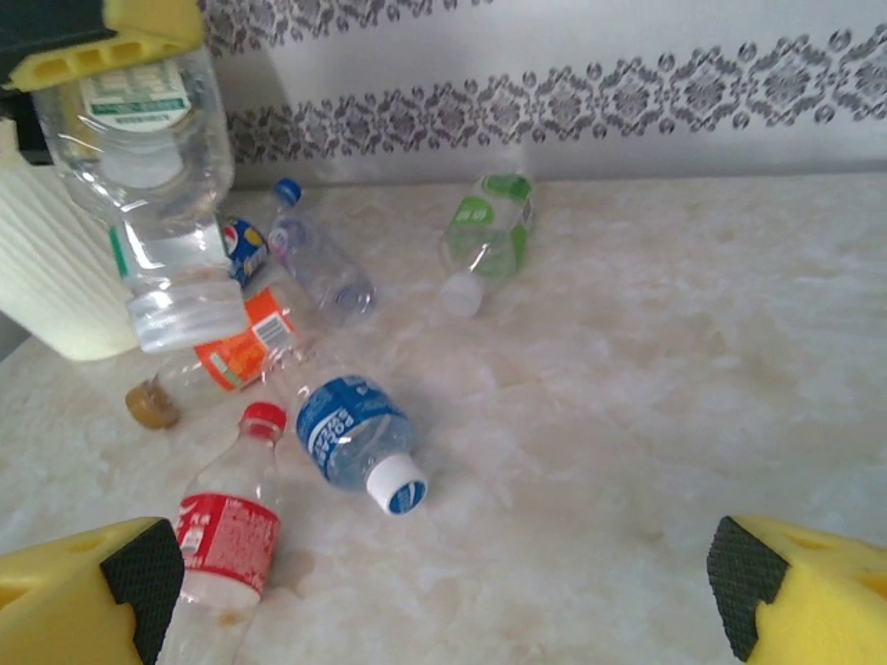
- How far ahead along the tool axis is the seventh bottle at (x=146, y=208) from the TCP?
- 12.7 cm along the approach axis.
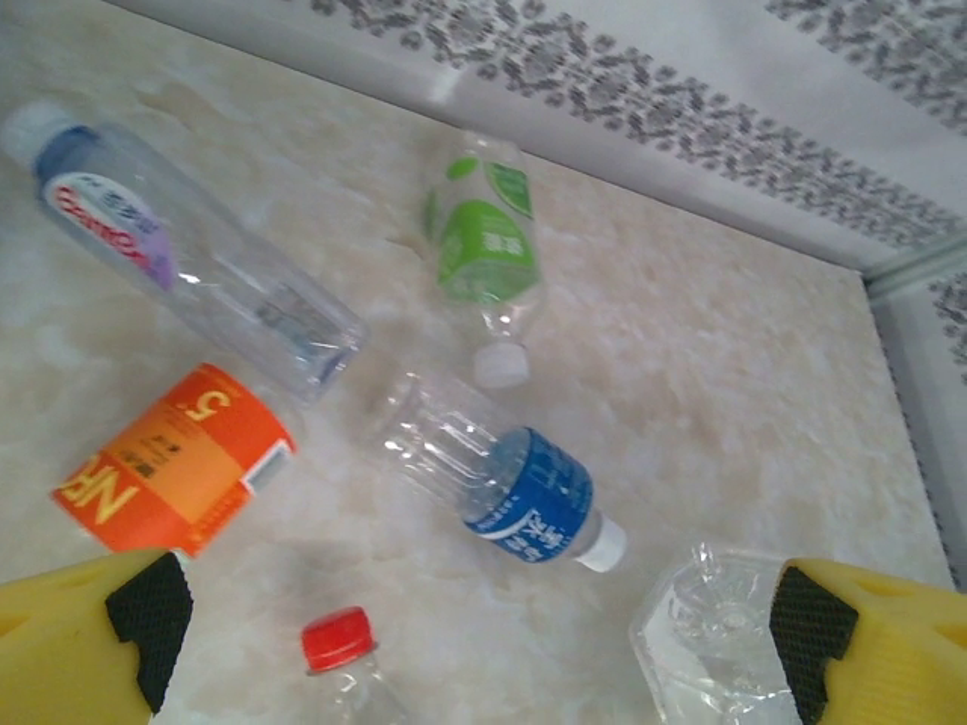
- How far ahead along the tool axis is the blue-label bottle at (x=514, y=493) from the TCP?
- 16.9 cm along the approach axis.
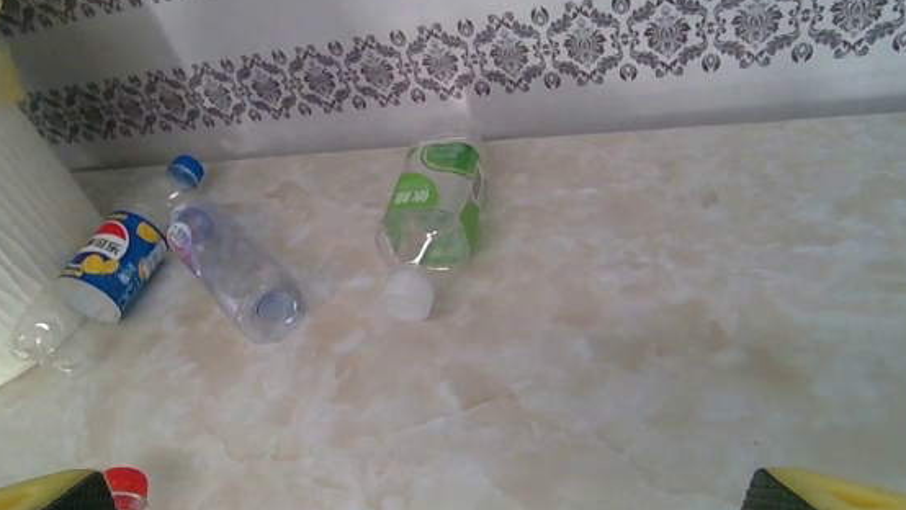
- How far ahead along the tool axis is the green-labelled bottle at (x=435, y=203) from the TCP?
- 33.7 cm along the approach axis.
